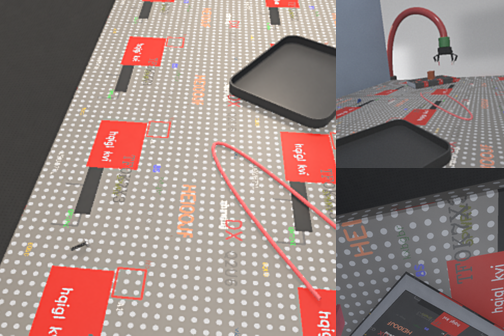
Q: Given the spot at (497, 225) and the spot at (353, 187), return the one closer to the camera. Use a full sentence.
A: Of the two, the spot at (497, 225) and the spot at (353, 187), the one nearest the camera is the spot at (497, 225).
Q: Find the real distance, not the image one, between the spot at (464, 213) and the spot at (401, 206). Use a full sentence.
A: The direct distance between the spot at (464, 213) and the spot at (401, 206) works out to 5.2 cm.
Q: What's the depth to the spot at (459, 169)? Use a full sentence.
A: Looking through the camera, the spot at (459, 169) is about 82.7 cm away.
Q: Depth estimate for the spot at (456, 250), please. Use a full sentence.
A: The distance from the camera to the spot at (456, 250) is 17.5 cm.
